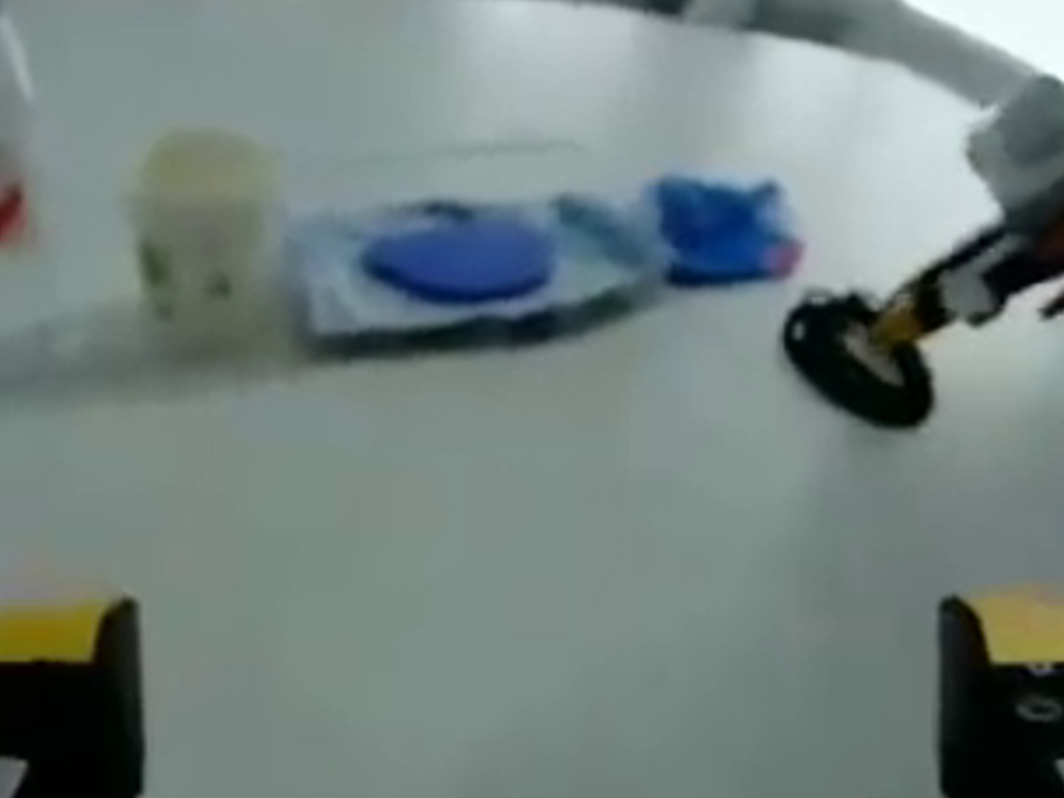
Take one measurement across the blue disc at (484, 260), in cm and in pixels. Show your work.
True size ≈ 10.5 cm
Edge pixels: (365, 260), (554, 260)
Size in the image = 554 - 365 = 189 px
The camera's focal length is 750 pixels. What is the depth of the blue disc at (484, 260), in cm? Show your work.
Depth = focal length · true size / size in the image = 750 · 10.5 / 189 = 41.7 cm
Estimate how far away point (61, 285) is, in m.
0.317
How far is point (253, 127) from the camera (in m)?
0.517
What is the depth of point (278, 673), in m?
0.194
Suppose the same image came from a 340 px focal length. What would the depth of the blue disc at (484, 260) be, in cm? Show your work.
Depth = focal length · true size / size in the image = 340 · 10.5 / 189 = 18.9 cm
